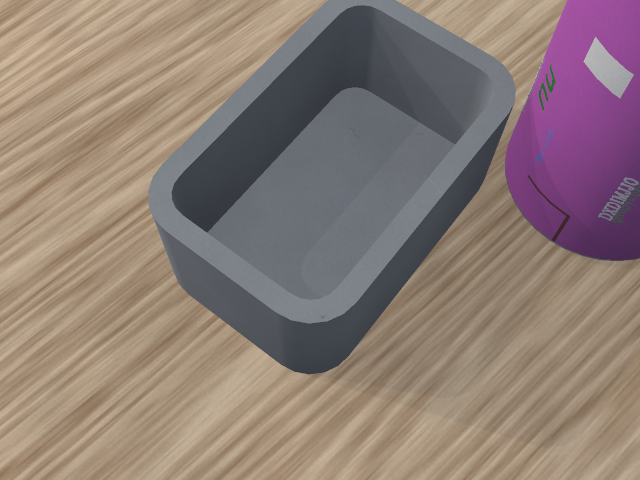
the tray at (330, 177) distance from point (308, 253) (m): 0.030
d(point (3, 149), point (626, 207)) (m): 0.208
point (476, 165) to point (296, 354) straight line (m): 0.079
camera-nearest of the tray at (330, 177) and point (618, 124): point (618, 124)
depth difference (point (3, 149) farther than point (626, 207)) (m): 0.051
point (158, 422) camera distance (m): 0.239
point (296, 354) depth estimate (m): 0.231
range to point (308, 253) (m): 0.261
